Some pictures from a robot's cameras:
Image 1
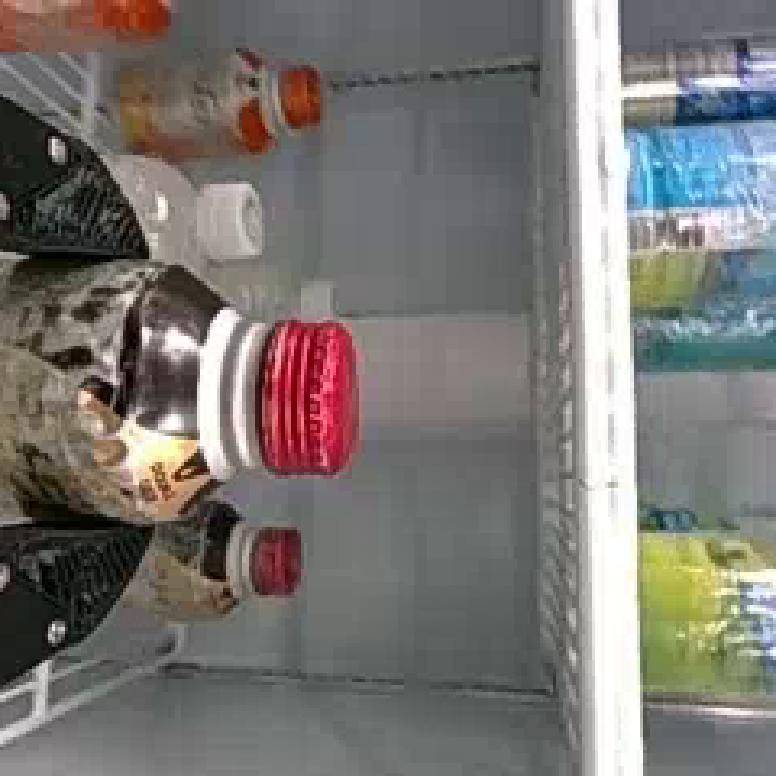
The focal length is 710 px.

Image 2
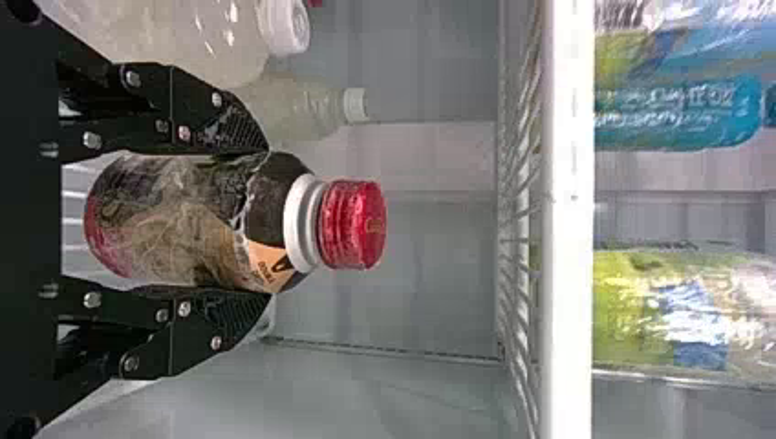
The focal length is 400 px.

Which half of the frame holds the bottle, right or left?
Left

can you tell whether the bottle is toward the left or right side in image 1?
Left

